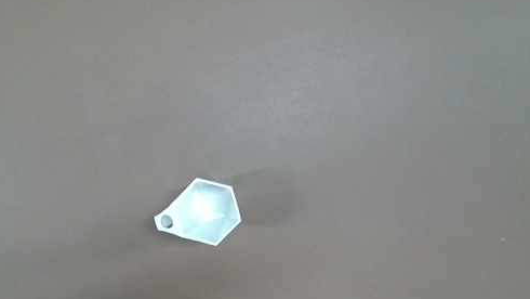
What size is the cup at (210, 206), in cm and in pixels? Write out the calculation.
Actual size: about 9.9 cm
Edge pixels: (180, 236), (231, 188)
Apparent size = sqrt((231 - 180)^2 + (236 - 188)^2) = 70 px
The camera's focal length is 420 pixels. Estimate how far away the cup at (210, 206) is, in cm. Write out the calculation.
Distance from the camera = focal length * actual size / apparent size = 420 * 9.9 / 70 = 59.4 cm
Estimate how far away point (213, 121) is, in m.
0.594
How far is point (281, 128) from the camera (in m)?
0.596
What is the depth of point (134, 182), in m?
0.602
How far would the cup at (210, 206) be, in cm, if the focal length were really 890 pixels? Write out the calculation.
Distance from the camera = focal length * actual size / apparent size = 890 * 9.9 / 70 = 125.9 cm
